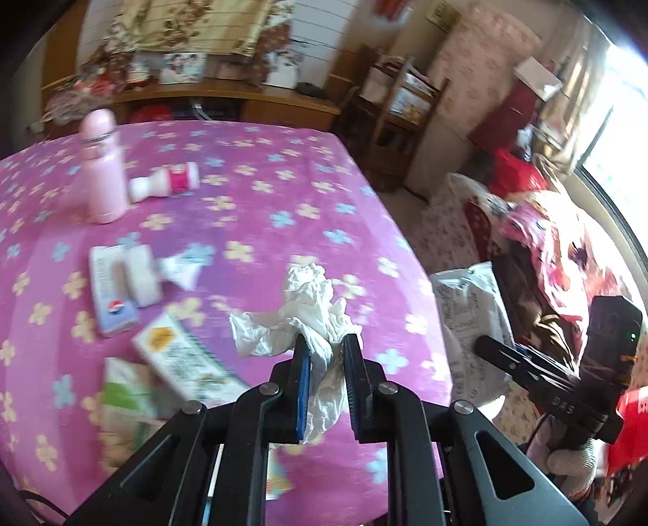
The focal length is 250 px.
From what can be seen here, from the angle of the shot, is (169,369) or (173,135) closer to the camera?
(169,369)

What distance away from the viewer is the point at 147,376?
0.178 m

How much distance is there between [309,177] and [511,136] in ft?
4.203

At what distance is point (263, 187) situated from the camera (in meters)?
0.422

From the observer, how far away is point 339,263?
37.0 centimetres

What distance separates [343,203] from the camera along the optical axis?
1.556 ft

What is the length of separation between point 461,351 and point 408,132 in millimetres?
1585

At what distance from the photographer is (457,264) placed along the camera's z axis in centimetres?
88.5

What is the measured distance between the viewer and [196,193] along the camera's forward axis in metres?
0.357

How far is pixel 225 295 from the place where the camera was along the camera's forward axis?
0.898 ft

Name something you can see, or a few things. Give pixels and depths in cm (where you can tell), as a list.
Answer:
- pink flask (101,169)
- sofa (527,243): 57.7 cm
- crumpled white tissue (308,311): 11.8 cm
- blue-white box (107,291)
- pink flowered tablecloth (259,202): 39.3 cm
- fallen small bottle (165,184): 30.3 cm

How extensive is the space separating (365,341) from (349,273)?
10.8cm

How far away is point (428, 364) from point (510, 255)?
595 millimetres

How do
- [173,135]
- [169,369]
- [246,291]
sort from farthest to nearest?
[173,135] → [246,291] → [169,369]

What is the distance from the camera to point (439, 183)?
156.7cm

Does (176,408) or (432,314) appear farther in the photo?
(432,314)

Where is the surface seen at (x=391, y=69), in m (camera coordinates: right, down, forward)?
(0.384, -1.178, 0.998)

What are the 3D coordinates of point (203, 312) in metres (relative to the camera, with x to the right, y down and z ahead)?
(-0.133, 0.038, 0.251)
